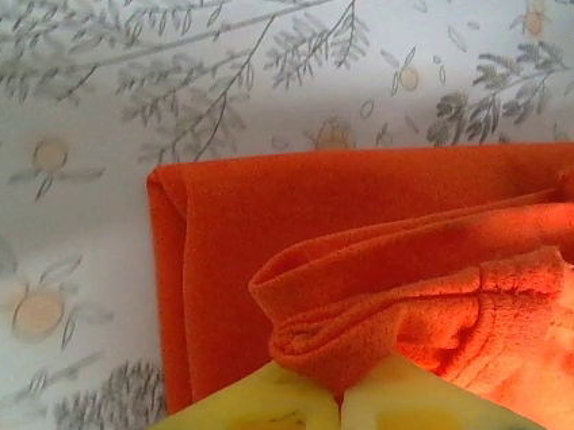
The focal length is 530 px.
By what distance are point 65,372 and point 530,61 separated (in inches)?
9.01

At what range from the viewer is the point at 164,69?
16.2cm

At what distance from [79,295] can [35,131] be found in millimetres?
46

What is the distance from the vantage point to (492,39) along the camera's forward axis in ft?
0.749

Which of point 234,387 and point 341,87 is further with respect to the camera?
point 341,87

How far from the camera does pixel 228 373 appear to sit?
0.134 metres

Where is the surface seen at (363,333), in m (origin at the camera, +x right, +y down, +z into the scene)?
(0.011, 0.018, 0.079)

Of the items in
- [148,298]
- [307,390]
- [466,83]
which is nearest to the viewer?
[307,390]

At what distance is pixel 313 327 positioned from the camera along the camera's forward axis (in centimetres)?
8.2

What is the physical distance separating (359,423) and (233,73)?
0.130 metres

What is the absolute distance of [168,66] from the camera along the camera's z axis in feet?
0.533

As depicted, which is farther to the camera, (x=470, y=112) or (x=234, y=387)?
(x=470, y=112)

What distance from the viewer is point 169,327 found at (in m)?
0.156

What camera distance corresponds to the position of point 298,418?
72mm

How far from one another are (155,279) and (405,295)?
9.5 cm

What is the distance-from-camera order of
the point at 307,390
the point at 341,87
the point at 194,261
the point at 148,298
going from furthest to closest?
the point at 341,87, the point at 148,298, the point at 194,261, the point at 307,390

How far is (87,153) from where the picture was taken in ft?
0.497

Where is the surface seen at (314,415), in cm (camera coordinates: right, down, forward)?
(0.4, 2.6, 7.0)

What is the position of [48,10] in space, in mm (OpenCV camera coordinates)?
(-66, -57, 148)

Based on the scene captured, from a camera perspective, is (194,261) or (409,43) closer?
(194,261)

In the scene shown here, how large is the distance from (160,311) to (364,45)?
12.0 cm

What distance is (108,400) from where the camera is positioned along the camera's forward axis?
0.498 ft

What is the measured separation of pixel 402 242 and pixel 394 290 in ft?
0.047
